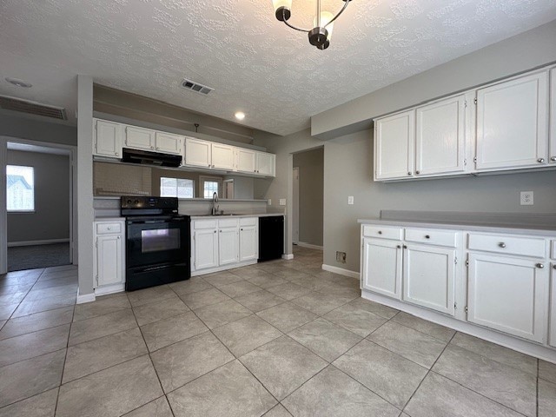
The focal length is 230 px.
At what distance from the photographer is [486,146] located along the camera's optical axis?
6.59 feet

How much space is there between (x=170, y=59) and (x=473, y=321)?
11.9ft

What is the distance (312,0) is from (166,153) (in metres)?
2.79

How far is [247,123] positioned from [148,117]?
1876 millimetres

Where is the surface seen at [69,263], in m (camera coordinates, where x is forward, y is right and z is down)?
(4.34, -3.95, 1.04)

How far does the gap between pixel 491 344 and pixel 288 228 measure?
330cm

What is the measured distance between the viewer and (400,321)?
217 centimetres

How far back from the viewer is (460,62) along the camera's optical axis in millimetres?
2139

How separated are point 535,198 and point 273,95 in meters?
2.85

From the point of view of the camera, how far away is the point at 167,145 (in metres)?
3.51

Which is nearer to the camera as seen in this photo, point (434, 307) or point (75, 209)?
point (434, 307)

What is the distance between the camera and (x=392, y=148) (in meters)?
2.67

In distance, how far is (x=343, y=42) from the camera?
1969 millimetres

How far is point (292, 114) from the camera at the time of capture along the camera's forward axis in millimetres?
3553

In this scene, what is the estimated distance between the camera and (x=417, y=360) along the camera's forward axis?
1.62m

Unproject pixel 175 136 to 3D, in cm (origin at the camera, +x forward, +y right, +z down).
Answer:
(360, -160, -113)

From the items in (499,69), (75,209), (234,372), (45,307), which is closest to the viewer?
(234,372)

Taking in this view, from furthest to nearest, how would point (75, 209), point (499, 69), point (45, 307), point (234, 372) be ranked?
1. point (75, 209)
2. point (45, 307)
3. point (499, 69)
4. point (234, 372)

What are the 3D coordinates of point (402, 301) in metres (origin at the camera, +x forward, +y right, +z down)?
(2.37, 1.29, 0.96)

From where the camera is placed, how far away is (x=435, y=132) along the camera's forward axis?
2.33 meters

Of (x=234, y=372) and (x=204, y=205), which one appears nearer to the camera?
(x=234, y=372)

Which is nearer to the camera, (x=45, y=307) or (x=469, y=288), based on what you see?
(x=469, y=288)

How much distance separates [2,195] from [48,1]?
145 inches
